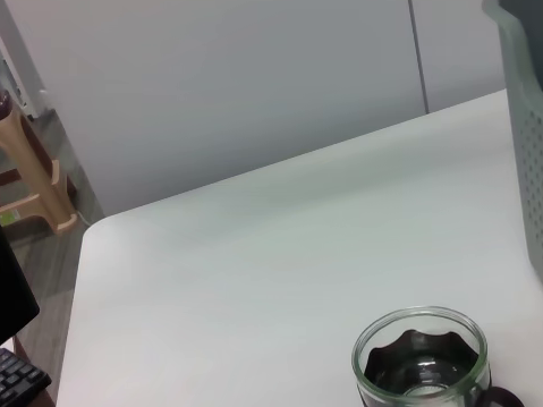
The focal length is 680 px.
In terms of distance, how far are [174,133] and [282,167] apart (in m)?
0.127

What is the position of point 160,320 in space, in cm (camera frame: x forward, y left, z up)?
(55.2, 8.8, -9.3)

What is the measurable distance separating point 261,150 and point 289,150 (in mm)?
32

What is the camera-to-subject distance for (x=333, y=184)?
0.661 metres

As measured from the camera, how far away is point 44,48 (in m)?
0.699

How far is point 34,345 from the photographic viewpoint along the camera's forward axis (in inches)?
73.25

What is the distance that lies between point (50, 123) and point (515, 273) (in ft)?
10.507

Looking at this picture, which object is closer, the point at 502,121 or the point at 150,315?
the point at 150,315

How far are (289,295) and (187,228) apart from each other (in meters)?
0.172

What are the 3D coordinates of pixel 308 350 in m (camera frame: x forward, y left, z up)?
(0.472, -0.026, -0.101)

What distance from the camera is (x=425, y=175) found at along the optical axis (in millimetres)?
627

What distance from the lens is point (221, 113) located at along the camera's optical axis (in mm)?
744

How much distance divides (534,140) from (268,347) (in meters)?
0.229

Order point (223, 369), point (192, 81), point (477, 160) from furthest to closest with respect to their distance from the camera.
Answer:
1. point (192, 81)
2. point (477, 160)
3. point (223, 369)

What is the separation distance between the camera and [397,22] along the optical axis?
2.337 ft

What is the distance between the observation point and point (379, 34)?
0.717m

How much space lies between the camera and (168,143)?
75.6cm

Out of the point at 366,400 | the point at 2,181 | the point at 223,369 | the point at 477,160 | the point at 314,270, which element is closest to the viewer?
the point at 366,400

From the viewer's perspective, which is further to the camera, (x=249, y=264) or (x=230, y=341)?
(x=249, y=264)

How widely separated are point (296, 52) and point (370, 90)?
3.64 inches

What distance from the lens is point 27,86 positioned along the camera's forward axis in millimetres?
3500

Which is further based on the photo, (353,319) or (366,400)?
(353,319)

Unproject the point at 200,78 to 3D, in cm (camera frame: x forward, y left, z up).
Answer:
(72.3, 7.5, 13.1)
